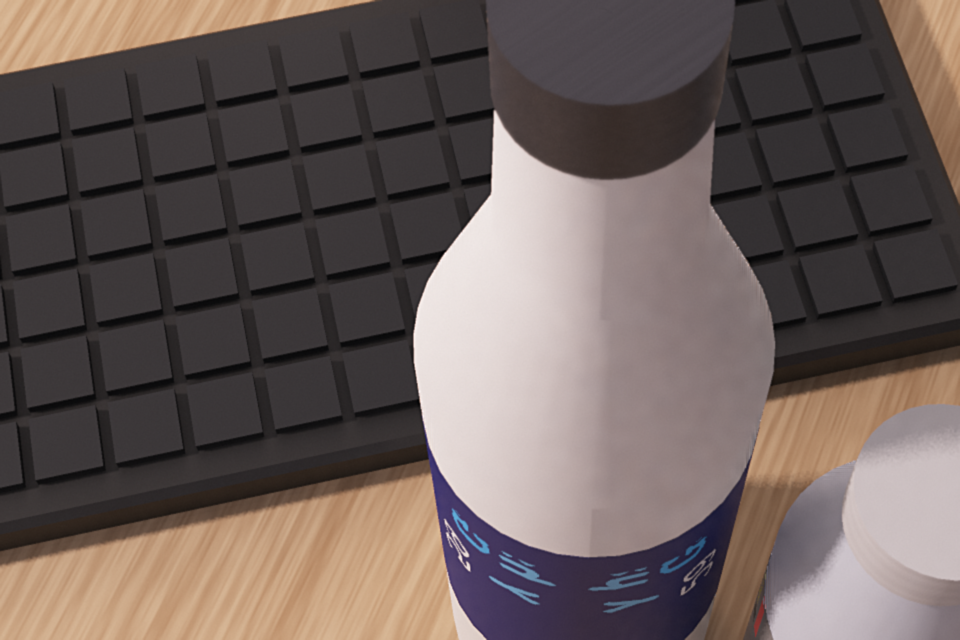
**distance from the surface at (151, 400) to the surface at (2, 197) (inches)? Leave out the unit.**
2.9

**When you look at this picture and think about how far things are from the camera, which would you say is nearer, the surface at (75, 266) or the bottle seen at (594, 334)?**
bottle seen at (594, 334)

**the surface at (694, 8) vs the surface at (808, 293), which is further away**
surface at (808, 293)

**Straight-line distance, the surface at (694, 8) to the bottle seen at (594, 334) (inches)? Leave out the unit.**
2.4

